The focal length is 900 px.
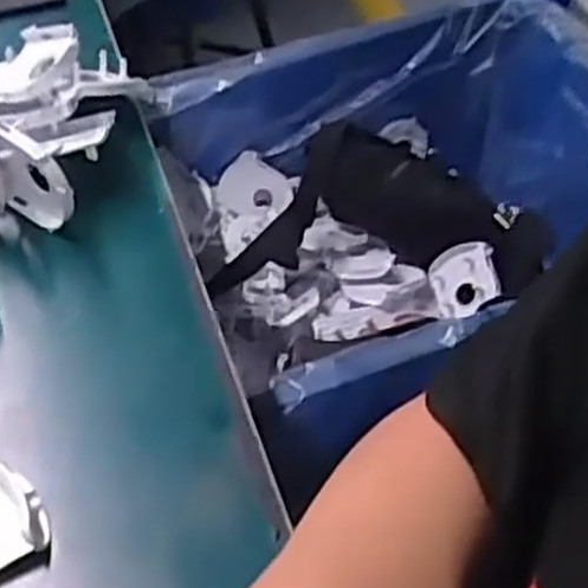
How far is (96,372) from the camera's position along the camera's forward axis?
500 mm

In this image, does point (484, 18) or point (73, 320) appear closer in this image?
point (73, 320)

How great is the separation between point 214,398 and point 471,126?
2.045 ft

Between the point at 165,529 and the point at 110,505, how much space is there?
0.031m

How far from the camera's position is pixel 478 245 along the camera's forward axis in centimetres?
91.0

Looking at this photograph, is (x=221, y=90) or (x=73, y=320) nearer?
(x=73, y=320)

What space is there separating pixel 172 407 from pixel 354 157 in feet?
1.594

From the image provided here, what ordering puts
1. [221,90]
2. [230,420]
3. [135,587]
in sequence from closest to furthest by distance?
1. [135,587]
2. [230,420]
3. [221,90]

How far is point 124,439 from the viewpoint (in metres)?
0.472

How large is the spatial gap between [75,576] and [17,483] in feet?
0.188

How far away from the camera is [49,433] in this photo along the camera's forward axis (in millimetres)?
471

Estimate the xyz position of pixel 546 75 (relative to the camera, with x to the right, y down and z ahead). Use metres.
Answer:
(0.231, -0.200, 0.902)

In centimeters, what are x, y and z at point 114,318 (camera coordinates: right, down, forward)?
(-10.6, 1.5, 52.6)

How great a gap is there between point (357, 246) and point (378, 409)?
0.285 metres

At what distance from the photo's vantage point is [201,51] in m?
1.647

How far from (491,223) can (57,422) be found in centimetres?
60.1

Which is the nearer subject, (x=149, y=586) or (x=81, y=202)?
(x=149, y=586)

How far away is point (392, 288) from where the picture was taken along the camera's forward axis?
3.018ft

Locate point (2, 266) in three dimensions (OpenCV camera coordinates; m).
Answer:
(-0.189, -0.018, 0.574)

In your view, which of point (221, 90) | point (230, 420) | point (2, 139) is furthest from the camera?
point (221, 90)

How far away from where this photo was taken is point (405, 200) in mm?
942

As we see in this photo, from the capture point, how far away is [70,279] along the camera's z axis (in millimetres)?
550

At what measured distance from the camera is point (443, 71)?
38.59 inches
